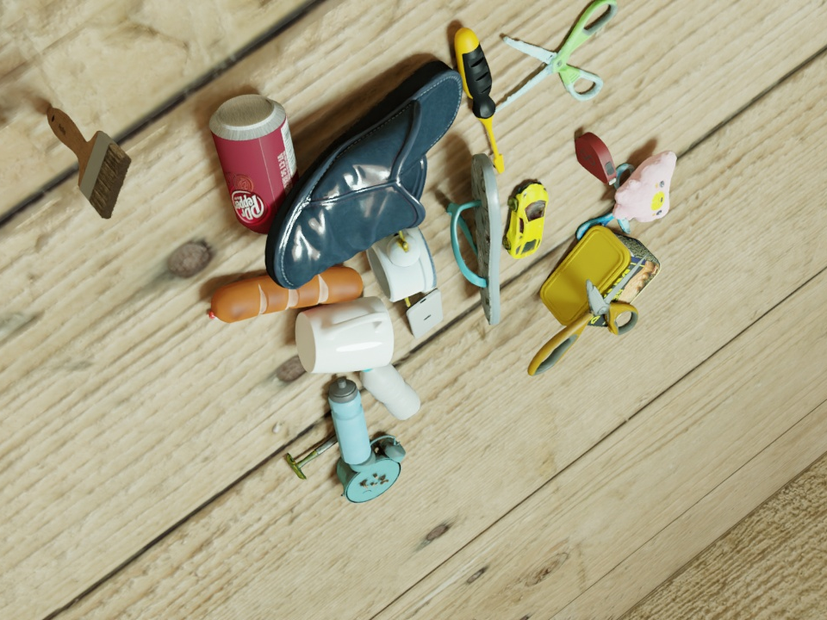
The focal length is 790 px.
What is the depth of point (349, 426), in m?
0.982
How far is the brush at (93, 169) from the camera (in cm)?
55.2
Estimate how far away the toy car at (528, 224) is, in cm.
96.4
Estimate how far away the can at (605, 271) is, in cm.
108.9
